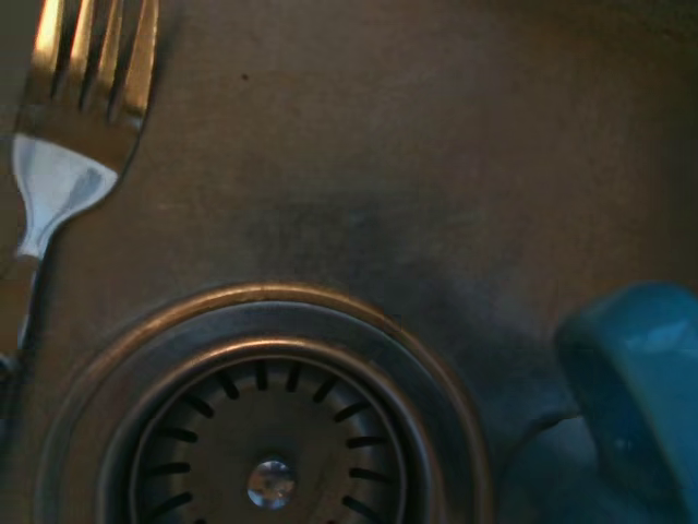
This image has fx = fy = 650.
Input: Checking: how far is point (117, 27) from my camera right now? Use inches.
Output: Roughly 6 inches
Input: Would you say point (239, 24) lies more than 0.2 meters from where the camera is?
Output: Nope
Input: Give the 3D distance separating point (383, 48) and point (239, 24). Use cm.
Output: Roughly 3 centimeters
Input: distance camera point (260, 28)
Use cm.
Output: Roughly 15 centimeters
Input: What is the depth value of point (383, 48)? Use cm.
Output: Roughly 15 centimeters
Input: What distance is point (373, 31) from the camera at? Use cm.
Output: Roughly 15 centimeters
